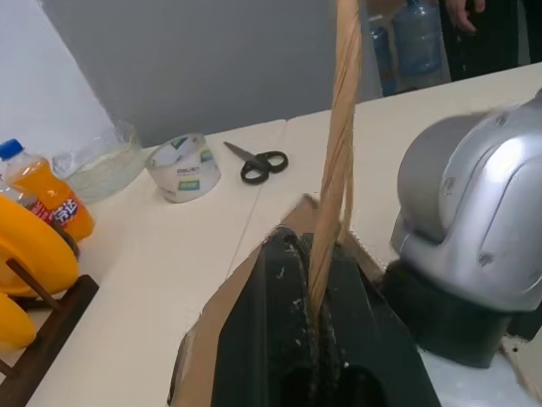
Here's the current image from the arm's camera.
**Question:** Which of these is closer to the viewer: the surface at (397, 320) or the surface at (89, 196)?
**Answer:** The nearer to the camera, of the surface at (397, 320) and the surface at (89, 196), is the surface at (397, 320).

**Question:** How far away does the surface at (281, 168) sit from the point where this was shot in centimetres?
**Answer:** Measured from the camera, the surface at (281, 168) is 50.5 cm away.

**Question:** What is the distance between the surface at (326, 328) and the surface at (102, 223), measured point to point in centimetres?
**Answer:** The surface at (326, 328) and the surface at (102, 223) are 55.3 cm apart.

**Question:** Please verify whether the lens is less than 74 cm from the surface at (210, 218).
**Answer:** yes

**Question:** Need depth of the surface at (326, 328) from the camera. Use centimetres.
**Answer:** The surface at (326, 328) is at a depth of 6.1 cm.

